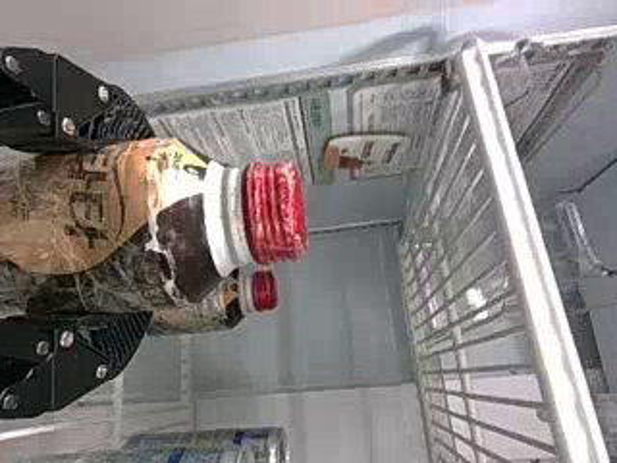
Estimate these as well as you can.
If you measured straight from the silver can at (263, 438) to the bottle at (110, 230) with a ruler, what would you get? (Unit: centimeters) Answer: I get 26.5 cm.
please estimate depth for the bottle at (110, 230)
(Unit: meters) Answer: Around 0.129 m.
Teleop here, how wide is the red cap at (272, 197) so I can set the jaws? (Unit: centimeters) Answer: Just about 1.8 cm.
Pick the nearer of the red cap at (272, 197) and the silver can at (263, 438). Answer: Closer: the red cap
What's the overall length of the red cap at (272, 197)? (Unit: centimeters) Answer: Somewhere around 3.0 cm.
